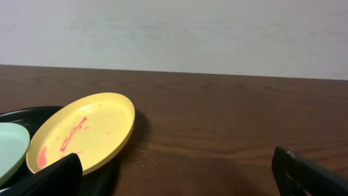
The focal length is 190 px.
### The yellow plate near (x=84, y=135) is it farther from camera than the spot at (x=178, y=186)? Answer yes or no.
yes

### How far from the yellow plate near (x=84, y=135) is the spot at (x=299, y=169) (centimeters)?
33.6 cm

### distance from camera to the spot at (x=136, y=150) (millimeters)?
340 mm

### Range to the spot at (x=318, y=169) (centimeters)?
7.0 cm

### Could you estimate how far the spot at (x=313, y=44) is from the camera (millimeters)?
536 mm

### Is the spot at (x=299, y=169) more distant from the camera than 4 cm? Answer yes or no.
yes

